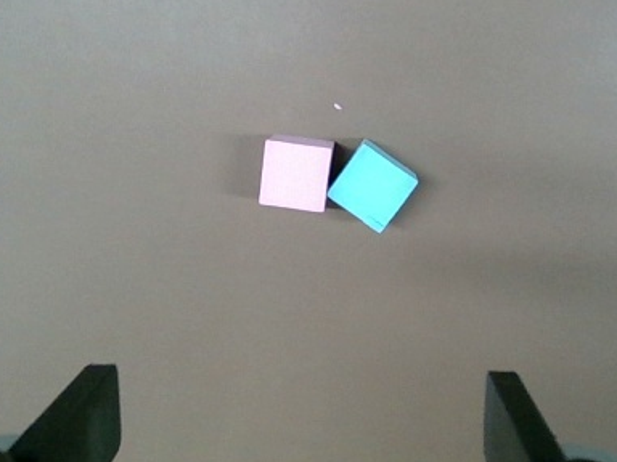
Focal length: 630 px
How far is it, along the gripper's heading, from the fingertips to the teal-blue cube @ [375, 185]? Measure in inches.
~16 in
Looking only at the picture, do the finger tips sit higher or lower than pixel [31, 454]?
higher
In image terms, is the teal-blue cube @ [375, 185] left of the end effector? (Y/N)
N
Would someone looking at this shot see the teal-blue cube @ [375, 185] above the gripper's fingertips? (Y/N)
Y
